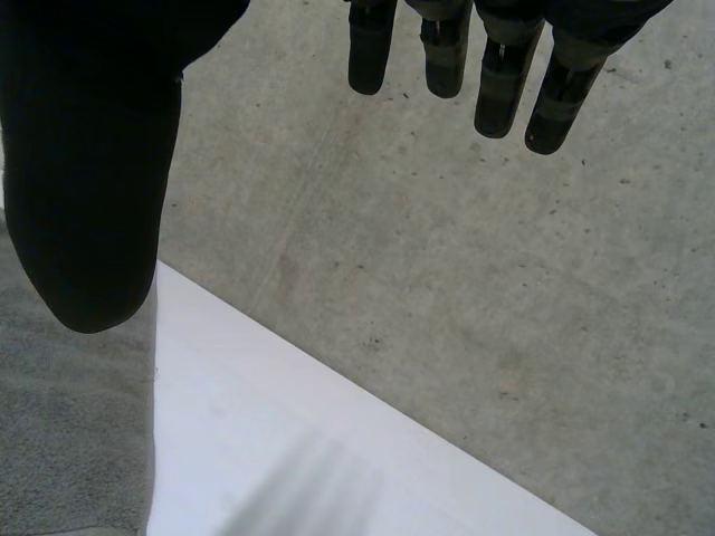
[INFO] the surface at (169, 424) camera depth: 41.2 cm
[INFO] the surface at (106, 442) or the surface at (493, 182) nearer camera: the surface at (106, 442)
[INFO] range to the surface at (575, 158): 59.1 cm
[INFO] the surface at (189, 264) camera distance: 76.7 cm
[INFO] the surface at (701, 305) distance from lens: 56.5 cm
[INFO] the surface at (702, 427) depth from viewpoint: 57.7 cm
